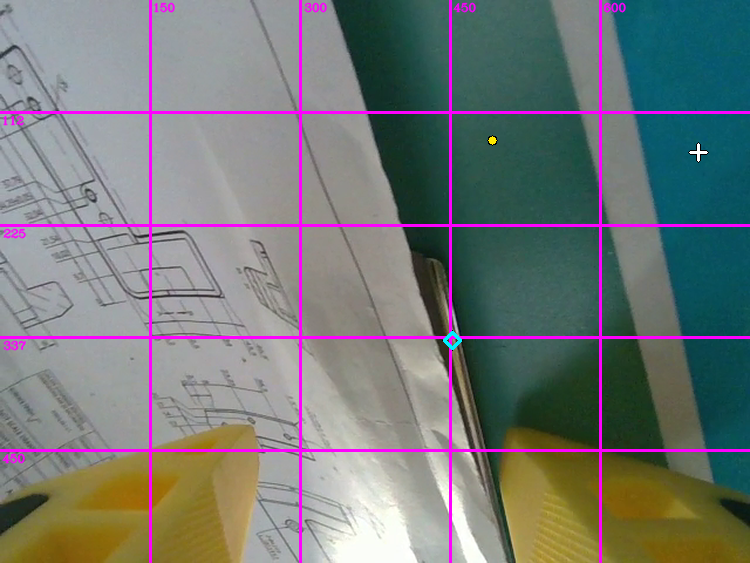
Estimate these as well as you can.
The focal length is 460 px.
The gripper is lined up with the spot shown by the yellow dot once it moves 2 cm to the right and 6 cm up.
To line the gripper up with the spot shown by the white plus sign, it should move 4 cm to the right and 6 cm up.
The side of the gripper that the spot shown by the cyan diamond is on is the right.
